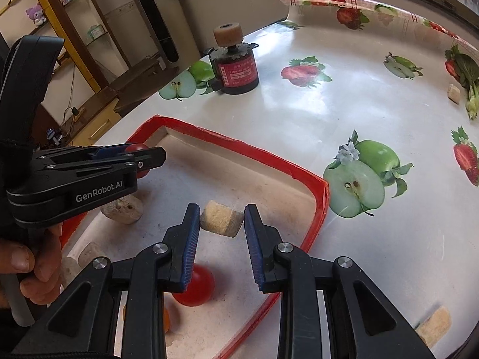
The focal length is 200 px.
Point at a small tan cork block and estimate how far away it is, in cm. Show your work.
Position in the image: (221, 219)
Edge pixels: (202, 212), (240, 227)
Size in the image = sqrt((240 - 202)^2 + (227 - 212)^2) = 41 px
Physical size ≈ 2.4 cm
Distance from the camera = focal length * physical size / size in the image = 200 * 2.4 / 41 = 11.7 cm
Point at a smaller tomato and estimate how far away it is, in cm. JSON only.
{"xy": [199, 291], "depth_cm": 11.0}
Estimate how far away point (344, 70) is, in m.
0.24
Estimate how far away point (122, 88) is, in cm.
119.8
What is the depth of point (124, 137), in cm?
25.3
